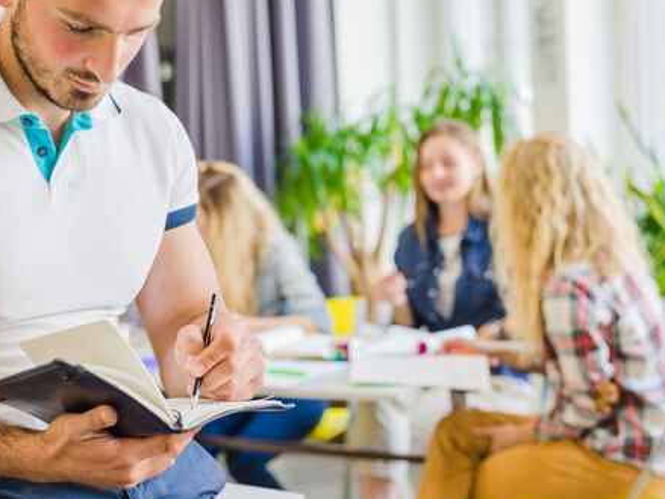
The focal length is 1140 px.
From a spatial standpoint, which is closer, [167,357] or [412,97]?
[167,357]

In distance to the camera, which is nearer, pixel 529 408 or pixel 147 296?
pixel 147 296

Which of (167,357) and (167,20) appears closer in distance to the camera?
(167,357)

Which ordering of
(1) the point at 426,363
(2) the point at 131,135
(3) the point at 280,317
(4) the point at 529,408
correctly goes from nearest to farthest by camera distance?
(2) the point at 131,135
(1) the point at 426,363
(3) the point at 280,317
(4) the point at 529,408

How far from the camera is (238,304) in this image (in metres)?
3.79

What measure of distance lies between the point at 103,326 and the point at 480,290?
9.23 ft

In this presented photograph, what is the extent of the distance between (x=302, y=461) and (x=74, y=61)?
12.9ft

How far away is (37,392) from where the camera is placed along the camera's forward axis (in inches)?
50.2

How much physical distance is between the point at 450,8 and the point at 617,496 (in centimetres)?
387

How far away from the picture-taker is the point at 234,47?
5570mm

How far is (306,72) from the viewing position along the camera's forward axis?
5.83m

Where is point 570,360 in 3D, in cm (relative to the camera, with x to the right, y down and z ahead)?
(56, 26, 271)

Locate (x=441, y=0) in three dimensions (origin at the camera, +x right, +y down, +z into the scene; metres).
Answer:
(0.58, -1.33, 6.09)

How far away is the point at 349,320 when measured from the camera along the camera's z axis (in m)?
4.25

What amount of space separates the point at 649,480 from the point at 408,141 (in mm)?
2721

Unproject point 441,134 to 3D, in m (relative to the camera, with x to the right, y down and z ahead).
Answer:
(0.39, -0.42, 4.12)

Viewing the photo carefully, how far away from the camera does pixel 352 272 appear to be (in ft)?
18.6

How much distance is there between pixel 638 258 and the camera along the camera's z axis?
2887 millimetres

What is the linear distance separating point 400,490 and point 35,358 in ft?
8.74

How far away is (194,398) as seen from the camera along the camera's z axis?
1.57 m

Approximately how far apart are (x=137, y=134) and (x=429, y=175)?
7.99 feet

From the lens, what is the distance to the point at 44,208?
155 centimetres

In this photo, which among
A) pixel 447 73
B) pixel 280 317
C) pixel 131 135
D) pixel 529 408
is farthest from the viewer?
pixel 447 73
